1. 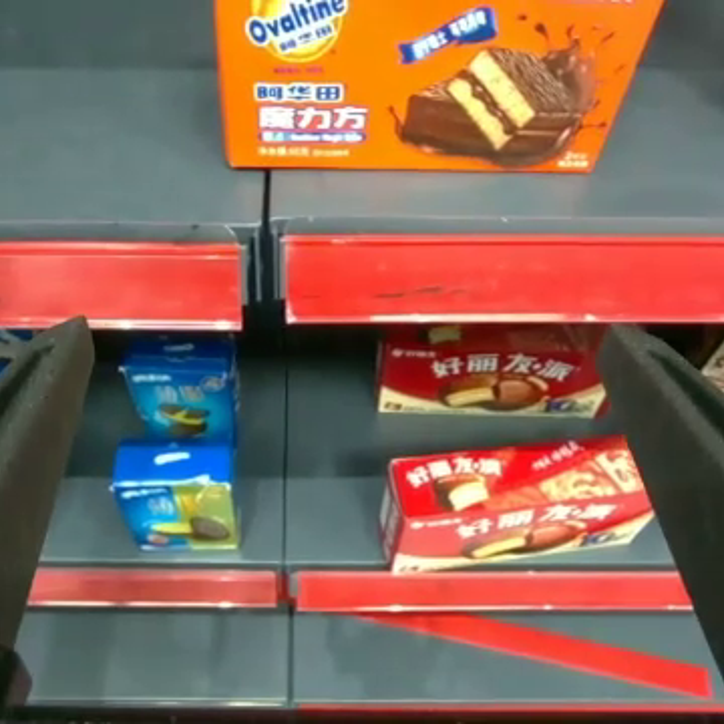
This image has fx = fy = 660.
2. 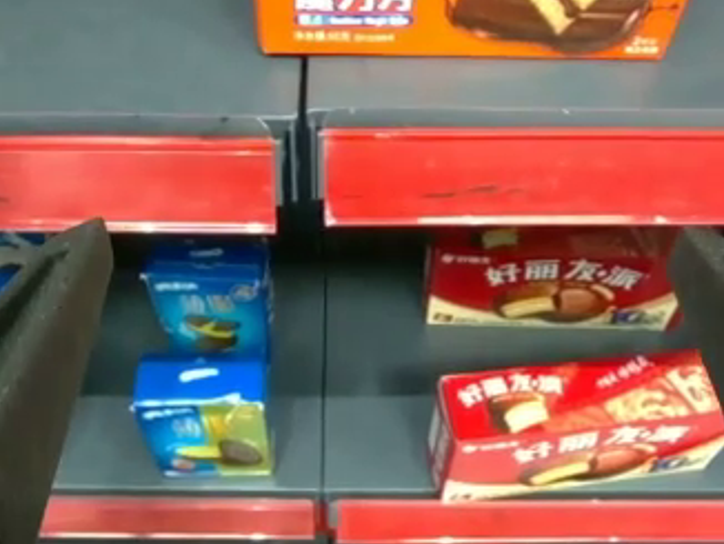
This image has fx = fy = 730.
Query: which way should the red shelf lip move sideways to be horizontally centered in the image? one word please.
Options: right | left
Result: right
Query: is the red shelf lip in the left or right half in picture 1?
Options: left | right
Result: left
